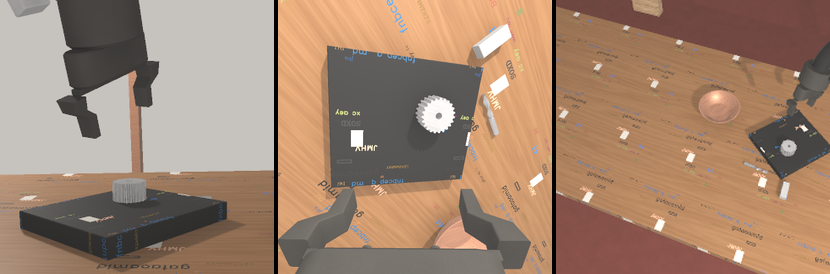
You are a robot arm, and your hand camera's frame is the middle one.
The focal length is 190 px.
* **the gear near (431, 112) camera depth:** 21.2 centimetres
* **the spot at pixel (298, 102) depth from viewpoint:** 21.1 centimetres
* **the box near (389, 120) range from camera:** 22.5 centimetres
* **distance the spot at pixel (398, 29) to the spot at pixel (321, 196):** 22.6 centimetres
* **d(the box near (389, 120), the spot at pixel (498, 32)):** 17.0 centimetres
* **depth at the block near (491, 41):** 23.7 centimetres
